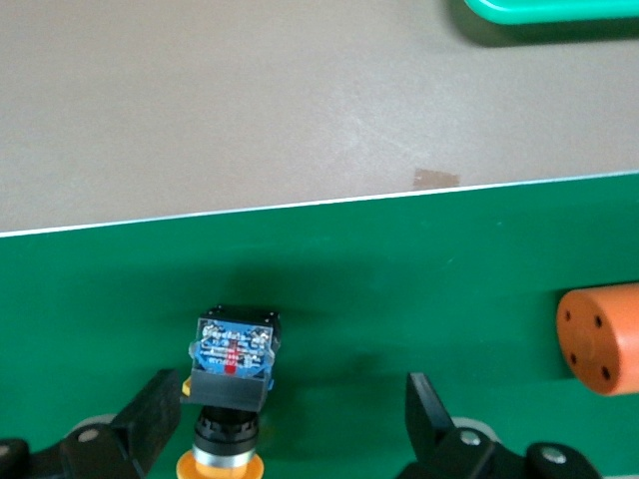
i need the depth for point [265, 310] roughly 0.186 m
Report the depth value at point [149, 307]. roughly 0.191 m
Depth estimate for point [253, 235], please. roughly 0.185 m
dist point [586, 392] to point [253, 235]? roughly 0.179 m
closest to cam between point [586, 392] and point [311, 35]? point [586, 392]
